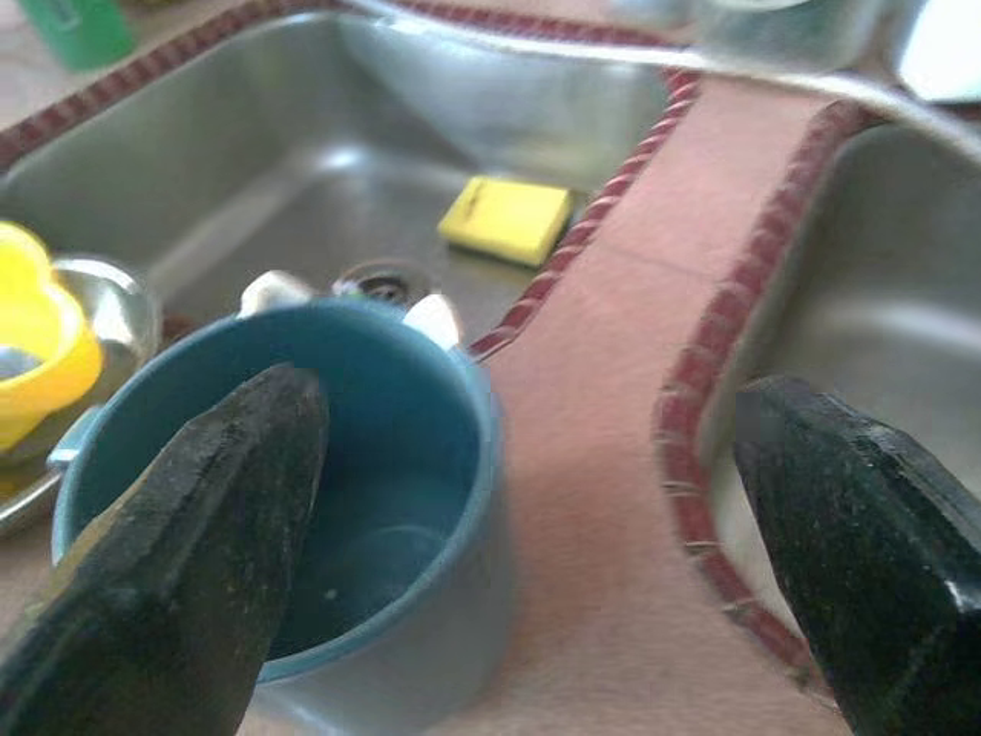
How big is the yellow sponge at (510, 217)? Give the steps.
Actual span ≈ 9.6 cm
Edges: (454, 202), (558, 230)
Apparent span = √((558 - 454)² + (230 - 202)²) = 108 px
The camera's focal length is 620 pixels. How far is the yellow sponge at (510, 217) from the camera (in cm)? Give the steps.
Depth = focal length · actual span / apparent span = 620 · 9.6 / 108 = 55.1 cm
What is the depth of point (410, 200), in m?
0.590
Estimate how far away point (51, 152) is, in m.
0.444
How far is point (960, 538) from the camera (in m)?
0.059
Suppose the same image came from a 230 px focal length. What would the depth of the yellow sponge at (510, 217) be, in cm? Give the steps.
Depth = focal length · actual span / apparent span = 230 · 9.6 / 108 = 20.4 cm
